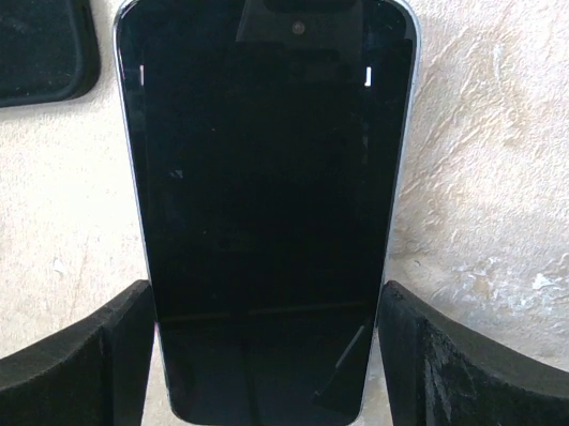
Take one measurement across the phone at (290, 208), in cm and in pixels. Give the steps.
Real size ~ 6.9 cm
Edges: (139, 207), (392, 209)
Apparent size = sqrt((392 - 139)**2 + (209 - 207)**2) = 253 px
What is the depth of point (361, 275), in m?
0.136
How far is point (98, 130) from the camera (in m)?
0.166
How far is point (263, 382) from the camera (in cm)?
15.9
